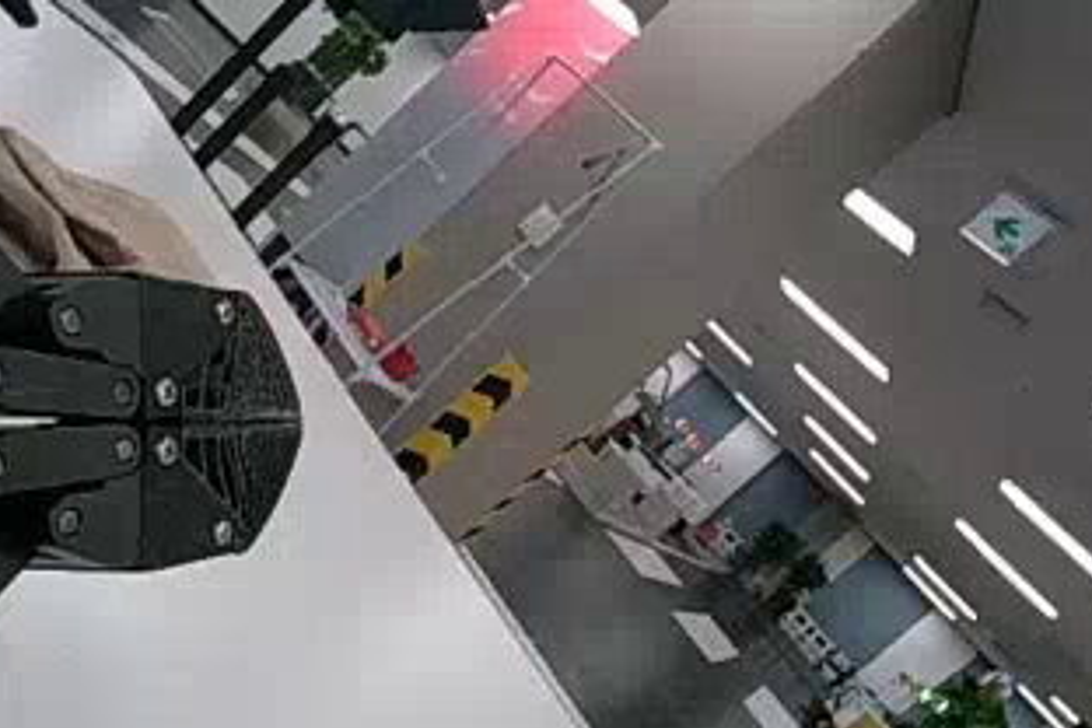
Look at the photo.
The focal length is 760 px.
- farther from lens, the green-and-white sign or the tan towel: green-and-white sign
